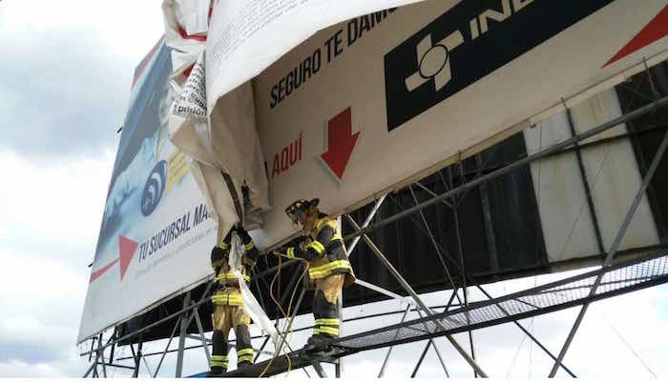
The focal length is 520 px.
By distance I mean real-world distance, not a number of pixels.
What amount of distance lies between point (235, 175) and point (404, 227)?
16.2 ft

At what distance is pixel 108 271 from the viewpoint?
376 inches

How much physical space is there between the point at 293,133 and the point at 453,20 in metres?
2.15

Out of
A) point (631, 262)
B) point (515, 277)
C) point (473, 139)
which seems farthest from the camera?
point (515, 277)

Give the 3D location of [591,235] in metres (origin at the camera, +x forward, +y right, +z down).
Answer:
(7.69, 3.78, 0.66)

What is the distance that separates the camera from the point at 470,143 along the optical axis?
4059 millimetres

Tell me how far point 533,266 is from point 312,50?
4815 millimetres

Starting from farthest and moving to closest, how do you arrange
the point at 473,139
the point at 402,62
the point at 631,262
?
the point at 402,62 → the point at 473,139 → the point at 631,262

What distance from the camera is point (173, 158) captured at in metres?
8.52

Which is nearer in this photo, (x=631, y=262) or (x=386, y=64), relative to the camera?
(x=631, y=262)

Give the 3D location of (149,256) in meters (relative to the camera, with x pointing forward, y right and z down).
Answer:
(8.21, -2.90, 1.03)

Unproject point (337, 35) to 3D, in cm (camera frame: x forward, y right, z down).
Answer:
(568, 4, -169)

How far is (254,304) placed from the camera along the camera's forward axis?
196 inches

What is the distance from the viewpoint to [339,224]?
5.67 m

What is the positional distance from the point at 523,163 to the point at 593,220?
13.5 feet

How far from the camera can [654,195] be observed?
7.46 m

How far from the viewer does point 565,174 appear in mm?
8258

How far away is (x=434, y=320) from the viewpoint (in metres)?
4.34

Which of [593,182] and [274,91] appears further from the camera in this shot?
[593,182]

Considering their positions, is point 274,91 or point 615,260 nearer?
point 274,91

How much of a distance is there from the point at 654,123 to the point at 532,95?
5422mm

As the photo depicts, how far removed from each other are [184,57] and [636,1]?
3.71m

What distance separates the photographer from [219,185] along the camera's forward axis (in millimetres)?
5445
